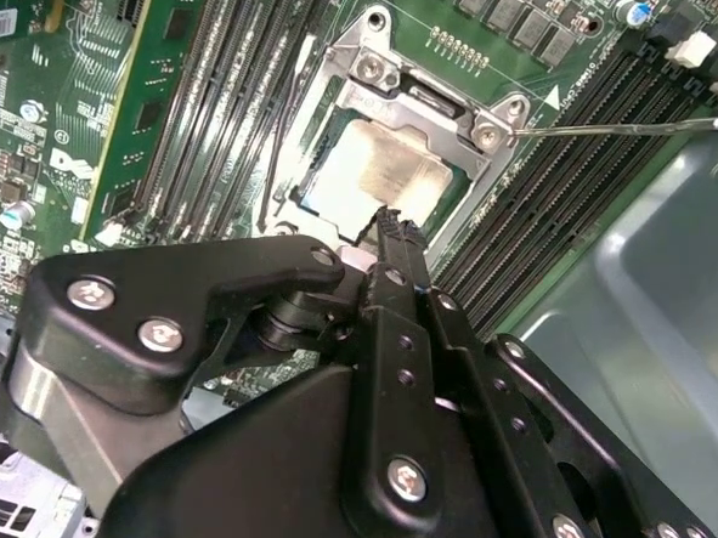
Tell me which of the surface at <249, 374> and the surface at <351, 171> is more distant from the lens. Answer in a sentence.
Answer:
Seen from the camera, of the surface at <249, 374> and the surface at <351, 171> the further one is the surface at <249, 374>.
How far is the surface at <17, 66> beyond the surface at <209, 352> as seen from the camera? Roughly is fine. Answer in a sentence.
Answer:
Behind the surface at <209, 352>, at a greater camera distance, sits the surface at <17, 66>, by 68 mm.
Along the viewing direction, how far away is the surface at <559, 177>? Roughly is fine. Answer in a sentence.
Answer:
The z-distance from the camera to the surface at <559, 177> is 180 mm.
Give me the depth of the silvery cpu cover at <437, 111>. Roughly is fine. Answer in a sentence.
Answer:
From the viewpoint of this photo, the silvery cpu cover at <437, 111> is 163 mm away.
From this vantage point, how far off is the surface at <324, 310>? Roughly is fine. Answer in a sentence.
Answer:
The range from the camera to the surface at <324, 310> is 110 mm.
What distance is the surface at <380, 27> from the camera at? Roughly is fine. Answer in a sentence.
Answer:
The camera sees the surface at <380, 27> at a depth of 153 mm.
